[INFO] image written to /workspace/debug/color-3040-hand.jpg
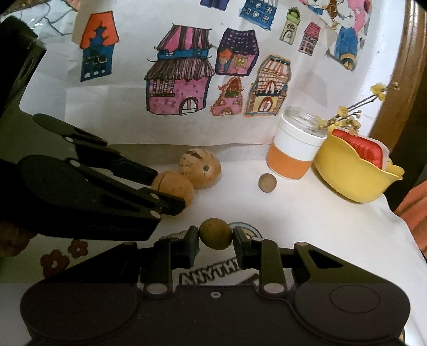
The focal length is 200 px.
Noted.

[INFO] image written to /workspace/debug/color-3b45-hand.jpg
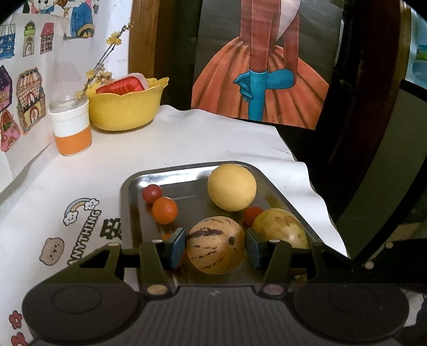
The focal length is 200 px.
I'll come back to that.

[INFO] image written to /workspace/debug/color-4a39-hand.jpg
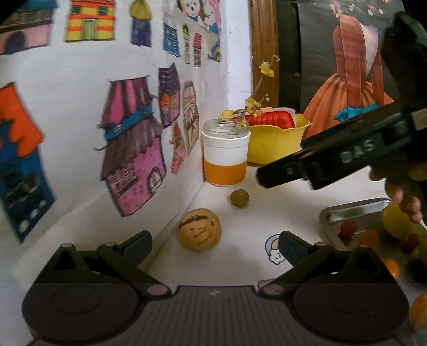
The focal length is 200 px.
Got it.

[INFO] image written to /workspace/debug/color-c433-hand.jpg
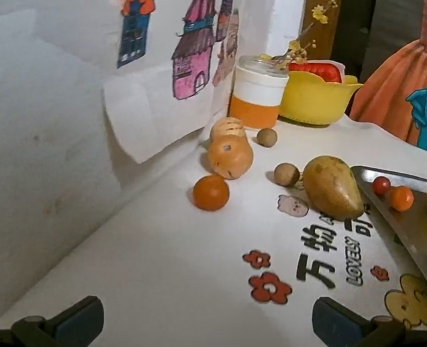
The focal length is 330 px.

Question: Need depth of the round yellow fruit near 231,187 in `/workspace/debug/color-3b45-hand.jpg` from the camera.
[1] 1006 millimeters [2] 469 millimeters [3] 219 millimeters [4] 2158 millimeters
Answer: 3

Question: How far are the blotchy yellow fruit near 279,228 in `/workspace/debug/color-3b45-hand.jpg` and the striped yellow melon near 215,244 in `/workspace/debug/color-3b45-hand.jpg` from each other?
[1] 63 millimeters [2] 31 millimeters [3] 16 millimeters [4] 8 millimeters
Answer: 1

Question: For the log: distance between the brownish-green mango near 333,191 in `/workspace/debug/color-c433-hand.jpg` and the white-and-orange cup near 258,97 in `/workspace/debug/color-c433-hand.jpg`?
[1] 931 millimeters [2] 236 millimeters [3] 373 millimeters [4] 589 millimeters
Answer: 2

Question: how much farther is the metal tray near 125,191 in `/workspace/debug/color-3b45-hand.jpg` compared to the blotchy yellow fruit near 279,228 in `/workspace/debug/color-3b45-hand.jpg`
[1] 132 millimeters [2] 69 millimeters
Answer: 2

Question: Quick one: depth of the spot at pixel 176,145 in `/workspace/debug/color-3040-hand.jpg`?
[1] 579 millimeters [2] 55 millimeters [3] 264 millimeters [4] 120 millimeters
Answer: 3

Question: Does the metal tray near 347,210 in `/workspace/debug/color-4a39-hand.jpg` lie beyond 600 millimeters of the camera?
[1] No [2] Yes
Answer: 1

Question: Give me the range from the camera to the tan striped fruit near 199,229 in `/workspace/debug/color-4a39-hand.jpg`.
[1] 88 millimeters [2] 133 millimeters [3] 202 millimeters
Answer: 3

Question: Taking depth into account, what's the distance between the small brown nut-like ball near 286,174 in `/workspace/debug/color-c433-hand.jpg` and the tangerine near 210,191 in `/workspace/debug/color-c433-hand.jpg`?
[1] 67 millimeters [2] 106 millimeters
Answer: 2

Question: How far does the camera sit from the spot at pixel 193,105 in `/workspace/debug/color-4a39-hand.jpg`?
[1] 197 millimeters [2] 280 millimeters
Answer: 2

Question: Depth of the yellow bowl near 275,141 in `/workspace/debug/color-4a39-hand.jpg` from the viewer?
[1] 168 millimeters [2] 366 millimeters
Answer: 2

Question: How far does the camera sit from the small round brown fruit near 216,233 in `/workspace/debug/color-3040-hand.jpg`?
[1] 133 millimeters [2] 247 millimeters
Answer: 1

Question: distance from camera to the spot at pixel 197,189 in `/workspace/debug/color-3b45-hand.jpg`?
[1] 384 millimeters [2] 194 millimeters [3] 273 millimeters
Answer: 3

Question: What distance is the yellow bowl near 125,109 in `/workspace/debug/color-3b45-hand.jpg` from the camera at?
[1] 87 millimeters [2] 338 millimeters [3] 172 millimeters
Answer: 2

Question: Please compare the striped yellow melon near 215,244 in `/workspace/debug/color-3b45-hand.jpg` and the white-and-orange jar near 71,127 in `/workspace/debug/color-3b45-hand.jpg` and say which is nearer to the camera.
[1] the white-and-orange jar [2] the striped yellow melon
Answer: 2

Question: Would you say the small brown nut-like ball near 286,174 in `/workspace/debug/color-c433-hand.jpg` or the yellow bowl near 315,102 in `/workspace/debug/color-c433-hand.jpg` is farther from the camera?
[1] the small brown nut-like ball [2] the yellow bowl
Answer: 2

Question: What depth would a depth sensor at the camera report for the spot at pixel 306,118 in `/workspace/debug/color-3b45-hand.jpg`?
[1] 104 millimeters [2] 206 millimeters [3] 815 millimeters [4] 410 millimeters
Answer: 3

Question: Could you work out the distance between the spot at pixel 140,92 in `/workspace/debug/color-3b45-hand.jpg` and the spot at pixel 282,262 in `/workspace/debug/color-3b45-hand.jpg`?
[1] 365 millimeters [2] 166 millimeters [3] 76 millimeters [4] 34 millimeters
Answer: 1

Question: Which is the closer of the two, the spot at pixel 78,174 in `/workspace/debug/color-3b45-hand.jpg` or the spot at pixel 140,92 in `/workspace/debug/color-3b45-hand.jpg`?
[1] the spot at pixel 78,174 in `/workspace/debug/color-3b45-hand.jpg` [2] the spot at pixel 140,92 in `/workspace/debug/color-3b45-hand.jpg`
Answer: 1

